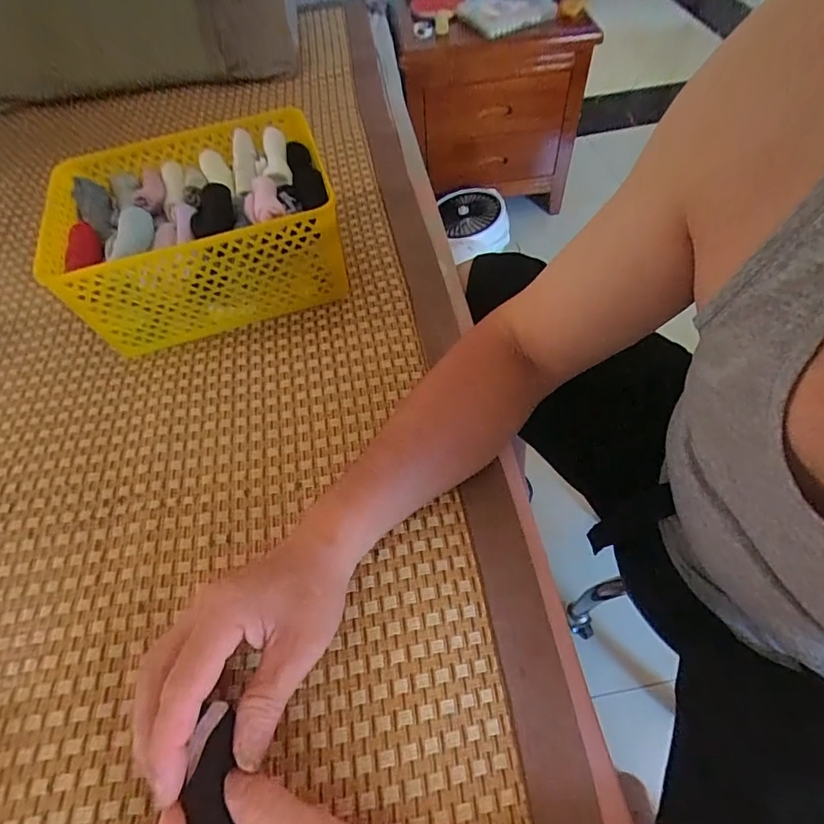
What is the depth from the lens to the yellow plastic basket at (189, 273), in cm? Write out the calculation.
Edge pixels: (33, 273), (336, 199)
Real size across the view: about 34.6 cm
Apparent size = sqrt((336 - 33)^2 + (273 - 199)^2) = 312 px
Focal length: about 480 px
Depth = focal length * real size / apparent size = 480 * 34.6 / 312 = 53.2 cm
